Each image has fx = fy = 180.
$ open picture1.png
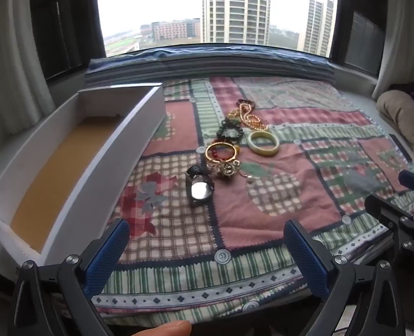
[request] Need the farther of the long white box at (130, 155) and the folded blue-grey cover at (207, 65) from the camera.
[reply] The folded blue-grey cover
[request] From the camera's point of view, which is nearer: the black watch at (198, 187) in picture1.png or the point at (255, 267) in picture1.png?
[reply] The point at (255, 267) in picture1.png
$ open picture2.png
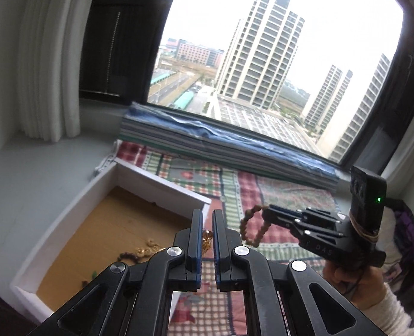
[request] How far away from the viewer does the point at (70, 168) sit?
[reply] 531mm
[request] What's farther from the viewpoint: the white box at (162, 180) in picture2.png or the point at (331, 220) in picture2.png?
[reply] The white box at (162, 180) in picture2.png
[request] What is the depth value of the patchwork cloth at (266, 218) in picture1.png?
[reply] 290mm
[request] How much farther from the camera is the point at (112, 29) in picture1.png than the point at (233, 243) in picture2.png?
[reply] 515mm
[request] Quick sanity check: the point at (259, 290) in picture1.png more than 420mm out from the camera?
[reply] No
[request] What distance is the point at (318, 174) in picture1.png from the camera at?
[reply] 352mm
